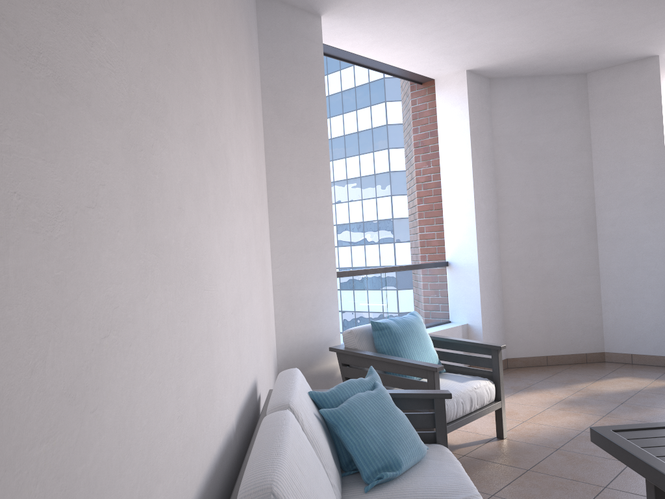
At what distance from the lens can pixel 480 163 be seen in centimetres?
554

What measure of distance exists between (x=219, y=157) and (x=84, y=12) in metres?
1.05

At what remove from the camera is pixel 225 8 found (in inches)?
85.0

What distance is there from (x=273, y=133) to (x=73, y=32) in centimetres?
295

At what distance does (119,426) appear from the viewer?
809 millimetres

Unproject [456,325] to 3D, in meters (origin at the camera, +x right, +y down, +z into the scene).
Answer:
(1.17, 0.72, 5.40)

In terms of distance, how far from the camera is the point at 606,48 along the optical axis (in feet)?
16.6

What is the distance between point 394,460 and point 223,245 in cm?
100

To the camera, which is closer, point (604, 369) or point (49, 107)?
point (49, 107)

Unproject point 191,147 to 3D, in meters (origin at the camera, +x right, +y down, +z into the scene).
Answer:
(-0.34, -0.25, 1.41)

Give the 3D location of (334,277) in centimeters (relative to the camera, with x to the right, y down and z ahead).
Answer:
(2, 20, 399)

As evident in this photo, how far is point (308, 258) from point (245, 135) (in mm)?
1390

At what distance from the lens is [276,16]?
371 cm

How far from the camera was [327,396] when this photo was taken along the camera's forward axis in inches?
88.5

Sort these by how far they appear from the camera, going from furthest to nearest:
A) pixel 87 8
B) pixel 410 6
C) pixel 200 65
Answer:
pixel 410 6
pixel 200 65
pixel 87 8

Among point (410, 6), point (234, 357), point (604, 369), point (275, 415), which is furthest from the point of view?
point (604, 369)

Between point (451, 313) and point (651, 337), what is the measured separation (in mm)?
1885

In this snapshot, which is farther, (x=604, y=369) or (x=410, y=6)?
(x=604, y=369)

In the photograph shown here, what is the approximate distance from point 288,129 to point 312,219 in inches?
24.1

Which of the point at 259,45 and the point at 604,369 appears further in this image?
the point at 604,369

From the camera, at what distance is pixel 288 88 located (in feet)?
12.3

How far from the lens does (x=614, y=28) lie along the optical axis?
4.60 metres

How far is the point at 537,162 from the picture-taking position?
5.77m
